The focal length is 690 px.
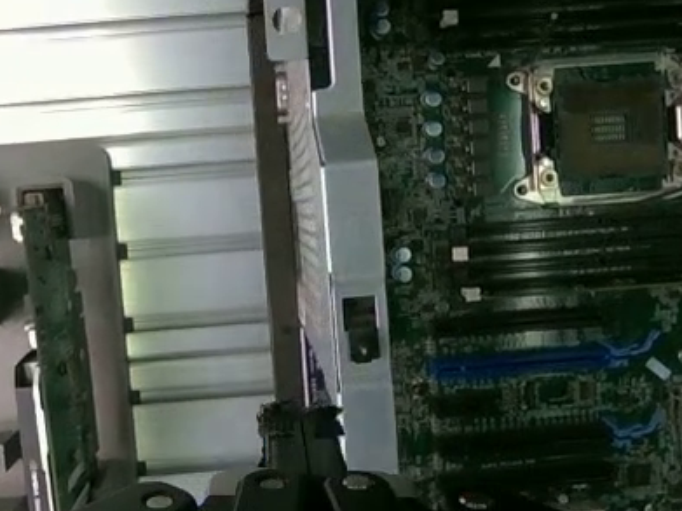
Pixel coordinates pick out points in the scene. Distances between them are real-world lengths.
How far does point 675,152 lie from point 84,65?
1.023 ft

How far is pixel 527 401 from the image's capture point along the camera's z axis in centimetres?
37.4

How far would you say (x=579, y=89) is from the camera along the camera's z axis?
36.5 cm

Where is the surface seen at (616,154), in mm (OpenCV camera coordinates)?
(141, -53, 369)

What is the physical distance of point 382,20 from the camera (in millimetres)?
349

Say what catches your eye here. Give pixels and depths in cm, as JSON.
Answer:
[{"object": "processor socket", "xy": [604, 126], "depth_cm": 36.8}, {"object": "motherboard", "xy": [543, 243], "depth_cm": 36.7}]

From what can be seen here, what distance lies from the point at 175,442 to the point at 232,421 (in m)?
0.03

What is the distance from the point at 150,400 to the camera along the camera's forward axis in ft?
1.20

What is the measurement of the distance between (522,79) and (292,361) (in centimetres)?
18.7

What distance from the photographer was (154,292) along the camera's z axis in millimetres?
362

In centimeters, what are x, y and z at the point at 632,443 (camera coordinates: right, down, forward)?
(15.2, 9.9, 38.2)

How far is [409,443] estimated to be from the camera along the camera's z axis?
0.37m

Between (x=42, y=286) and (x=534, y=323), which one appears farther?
(x=534, y=323)

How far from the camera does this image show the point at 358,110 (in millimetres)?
217

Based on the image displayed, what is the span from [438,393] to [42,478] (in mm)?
198

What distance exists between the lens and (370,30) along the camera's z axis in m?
0.35

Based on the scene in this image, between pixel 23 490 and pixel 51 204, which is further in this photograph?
pixel 23 490

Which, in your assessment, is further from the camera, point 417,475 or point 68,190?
point 417,475
